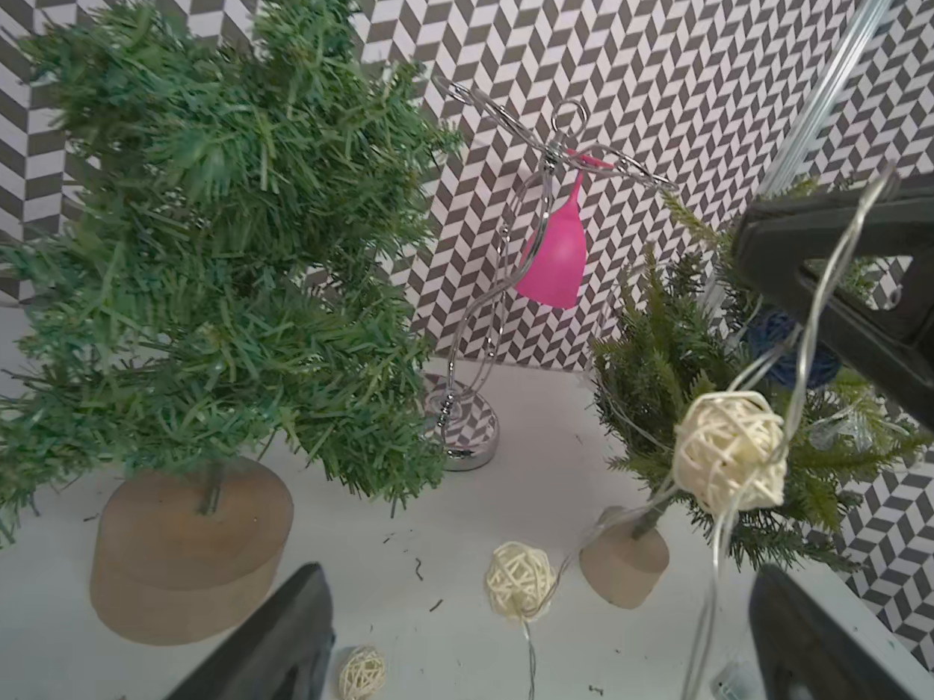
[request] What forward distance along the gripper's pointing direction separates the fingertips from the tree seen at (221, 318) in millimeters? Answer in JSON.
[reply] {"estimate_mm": 134}
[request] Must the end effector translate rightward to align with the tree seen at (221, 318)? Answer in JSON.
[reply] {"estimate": false}
